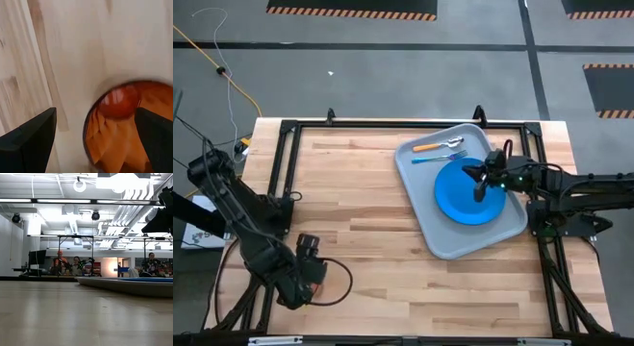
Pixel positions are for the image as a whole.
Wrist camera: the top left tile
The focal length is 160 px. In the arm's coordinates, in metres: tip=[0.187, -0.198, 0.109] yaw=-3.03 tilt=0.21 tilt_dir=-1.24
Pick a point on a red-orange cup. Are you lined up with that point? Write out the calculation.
Red-orange cup: at (117, 103)
Going straight down, the gripper lands at: (94, 88)
Error right in the image ~ 0.035 m
Error up in the image ~ -0.023 m
Image right, in the arm's axes = (cos(yaw), sin(yaw)) = (cos(-3.03), sin(-3.03)) = (-0.994, -0.111)
Image up, in the arm's axes = (-sin(yaw), cos(yaw)) = (0.111, -0.994)
Move = error right * image right + error up * image up = 0.035 * (-0.994, -0.111) + (-0.023) * (0.111, -0.994) = (-0.037, 0.019) m
New position = tip + move = (0.187, -0.198) + (-0.037, 0.019) = (0.150, -0.179) m
Length of the move = sqrt((-0.037)**2 + 0.019**2) = 0.042 m
Lined up (within 0.02 m)? 0.042 >= 0.02, so no
